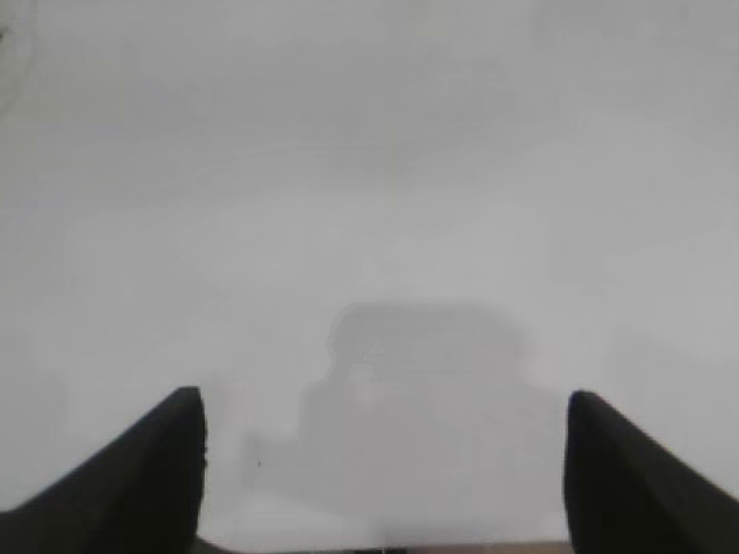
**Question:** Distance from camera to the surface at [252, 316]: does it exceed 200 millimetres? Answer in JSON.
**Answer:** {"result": true}

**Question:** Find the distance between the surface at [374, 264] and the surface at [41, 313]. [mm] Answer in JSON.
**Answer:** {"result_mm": 168}

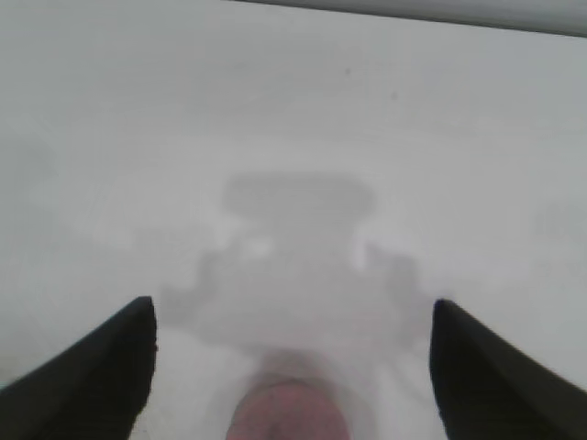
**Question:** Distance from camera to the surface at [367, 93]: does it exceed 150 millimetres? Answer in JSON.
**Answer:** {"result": true}

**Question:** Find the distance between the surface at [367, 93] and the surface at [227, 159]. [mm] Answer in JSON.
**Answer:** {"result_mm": 88}

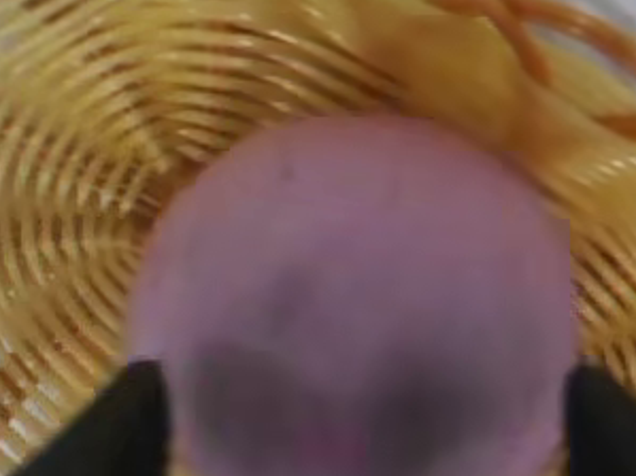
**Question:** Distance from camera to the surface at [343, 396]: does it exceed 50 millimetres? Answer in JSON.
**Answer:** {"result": true}

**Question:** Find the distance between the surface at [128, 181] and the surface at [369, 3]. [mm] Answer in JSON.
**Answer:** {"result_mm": 46}

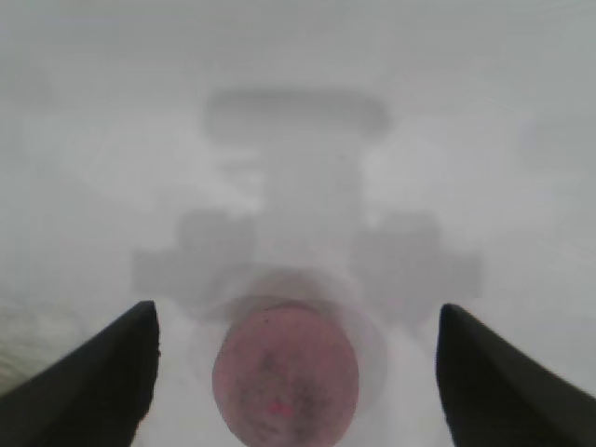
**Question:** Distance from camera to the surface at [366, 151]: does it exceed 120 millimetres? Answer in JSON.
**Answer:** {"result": true}

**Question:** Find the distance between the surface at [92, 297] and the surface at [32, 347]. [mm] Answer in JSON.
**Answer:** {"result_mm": 46}

